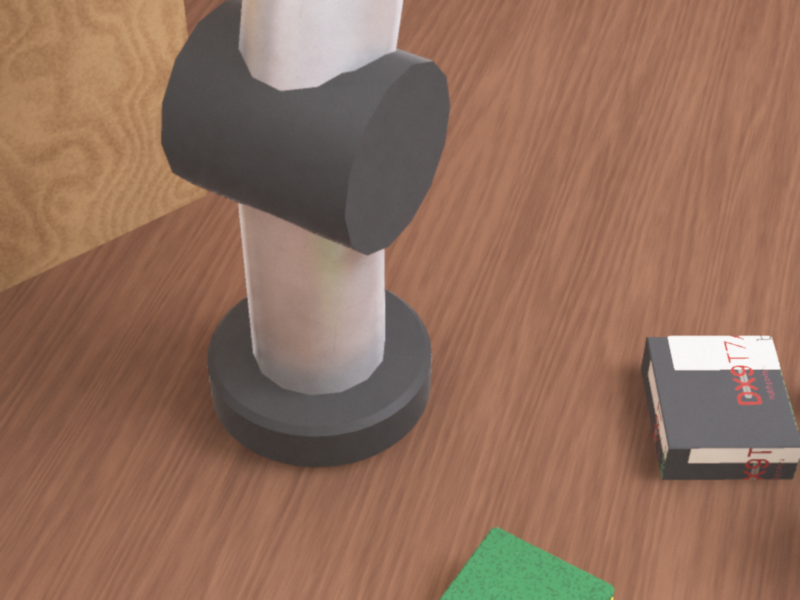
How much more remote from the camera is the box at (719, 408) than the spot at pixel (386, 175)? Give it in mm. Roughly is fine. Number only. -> 113
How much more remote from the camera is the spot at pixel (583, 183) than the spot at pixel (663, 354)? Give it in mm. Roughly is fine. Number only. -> 162
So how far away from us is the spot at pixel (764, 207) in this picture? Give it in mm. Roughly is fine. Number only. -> 963
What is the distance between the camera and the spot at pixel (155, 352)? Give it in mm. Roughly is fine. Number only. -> 860
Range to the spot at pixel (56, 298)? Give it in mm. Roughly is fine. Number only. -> 894
